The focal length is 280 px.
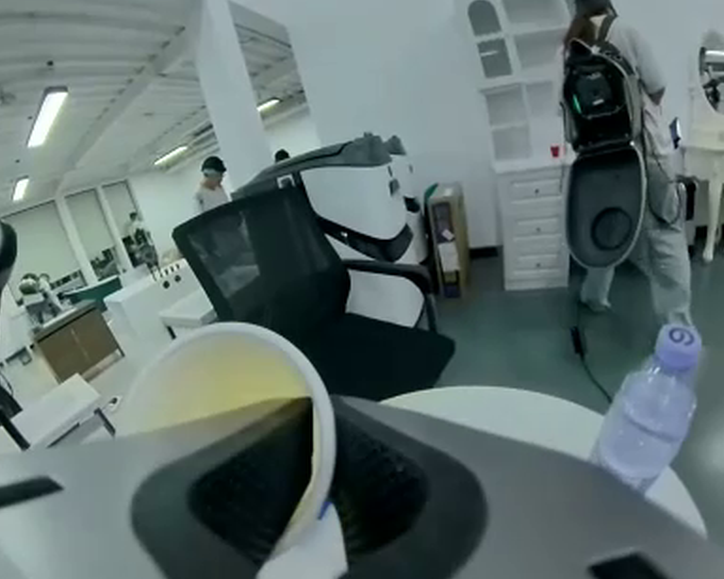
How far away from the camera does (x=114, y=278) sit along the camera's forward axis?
397.7 cm

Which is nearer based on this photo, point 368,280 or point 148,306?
point 368,280

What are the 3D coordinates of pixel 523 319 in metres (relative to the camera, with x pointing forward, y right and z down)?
(1.478, 0.874, 0.174)

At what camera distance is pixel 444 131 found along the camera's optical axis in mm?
1842

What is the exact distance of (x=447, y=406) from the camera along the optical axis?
0.38 metres

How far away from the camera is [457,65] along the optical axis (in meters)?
1.57

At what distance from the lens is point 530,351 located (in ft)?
4.18

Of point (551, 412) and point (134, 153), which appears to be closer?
point (551, 412)

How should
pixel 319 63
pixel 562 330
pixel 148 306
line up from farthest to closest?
pixel 148 306, pixel 319 63, pixel 562 330

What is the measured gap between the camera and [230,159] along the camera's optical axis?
1.47 meters

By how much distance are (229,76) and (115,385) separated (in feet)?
8.79

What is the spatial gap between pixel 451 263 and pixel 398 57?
4.925 ft

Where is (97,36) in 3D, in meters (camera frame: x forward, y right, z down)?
(1.014, -1.857, -1.804)

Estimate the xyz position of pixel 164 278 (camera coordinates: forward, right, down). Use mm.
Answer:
(3097, -2502, -97)

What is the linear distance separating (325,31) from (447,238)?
1.86 metres

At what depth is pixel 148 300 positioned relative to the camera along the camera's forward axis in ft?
9.41

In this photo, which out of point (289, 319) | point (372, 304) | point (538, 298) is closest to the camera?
point (289, 319)

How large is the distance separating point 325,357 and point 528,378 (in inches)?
35.11

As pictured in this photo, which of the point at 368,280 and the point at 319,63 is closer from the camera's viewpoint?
the point at 368,280

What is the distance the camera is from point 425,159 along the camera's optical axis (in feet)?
6.54

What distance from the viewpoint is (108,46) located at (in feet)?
3.87

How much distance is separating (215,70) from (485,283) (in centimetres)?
217.7

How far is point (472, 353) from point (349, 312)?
2.233ft
